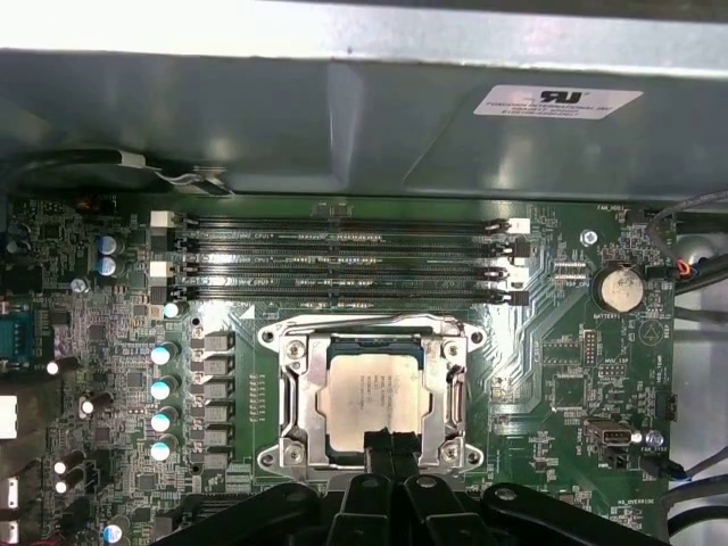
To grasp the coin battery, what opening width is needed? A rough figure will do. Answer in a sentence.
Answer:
That'd be about 2 centimeters.
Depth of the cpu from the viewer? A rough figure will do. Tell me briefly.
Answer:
Depth: 20 centimeters.
